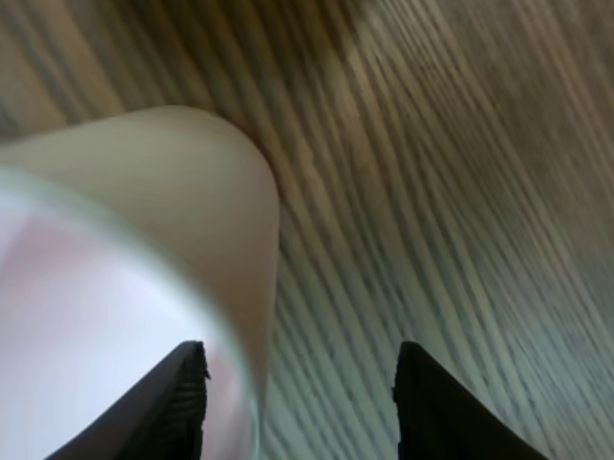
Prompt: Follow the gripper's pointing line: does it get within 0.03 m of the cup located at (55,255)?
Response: No

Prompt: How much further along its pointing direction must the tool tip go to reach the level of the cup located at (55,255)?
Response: Approximately 3.6 cm

